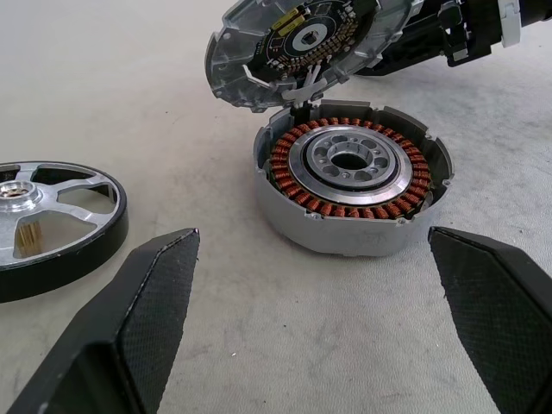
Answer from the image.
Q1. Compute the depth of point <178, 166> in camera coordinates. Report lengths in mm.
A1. 164

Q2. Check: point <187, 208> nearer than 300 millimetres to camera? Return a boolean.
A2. true

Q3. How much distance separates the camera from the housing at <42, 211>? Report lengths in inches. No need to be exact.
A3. 4

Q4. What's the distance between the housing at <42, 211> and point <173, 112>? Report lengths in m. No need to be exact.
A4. 0.10

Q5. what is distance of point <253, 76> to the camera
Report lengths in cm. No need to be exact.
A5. 12

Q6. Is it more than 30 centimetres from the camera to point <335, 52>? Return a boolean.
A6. false

